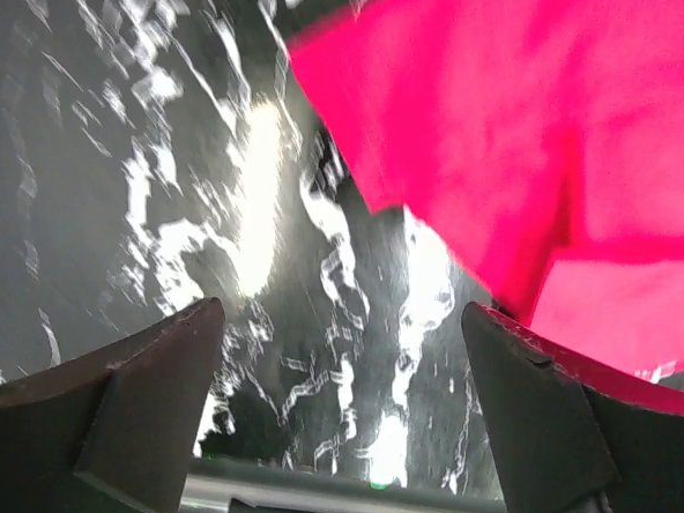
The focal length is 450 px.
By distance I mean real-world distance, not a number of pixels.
How far is it from point (481, 440) over to point (441, 34)? ~238 millimeters
Say whether point (481, 440) is located less than 600 millimeters from the camera that shot this. yes
Which one is deeper in the image, point (175, 455) or point (400, 99)? point (400, 99)
What's the length of the vector from point (175, 455) to point (429, 458)? ~220 millimeters
Ranking point (16, 173) and point (441, 34) by distance from the camera, which comes out farther? point (16, 173)
